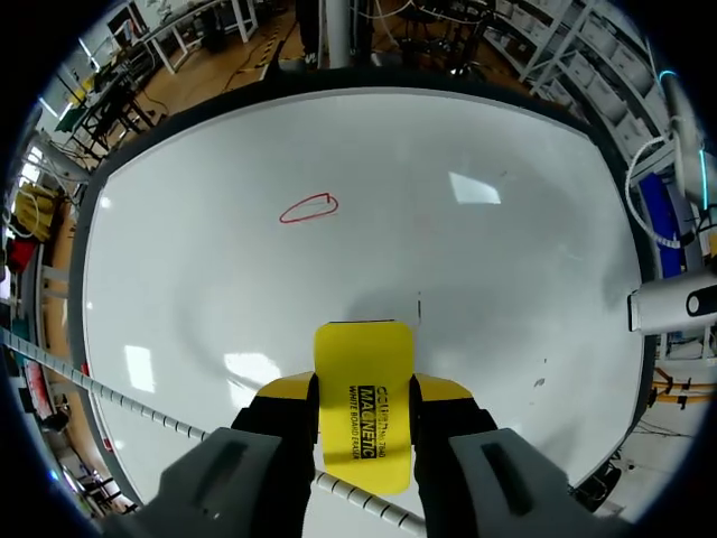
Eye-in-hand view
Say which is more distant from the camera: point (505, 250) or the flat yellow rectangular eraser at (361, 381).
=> Point (505, 250) is further.
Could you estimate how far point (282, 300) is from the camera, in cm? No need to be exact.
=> Roughly 16 cm.
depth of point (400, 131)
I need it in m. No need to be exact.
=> Around 0.19 m.
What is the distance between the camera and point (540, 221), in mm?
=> That's 185 mm.
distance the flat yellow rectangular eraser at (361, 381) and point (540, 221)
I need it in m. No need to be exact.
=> roughly 0.22 m
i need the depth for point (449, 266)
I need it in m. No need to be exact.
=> Close to 0.17 m.
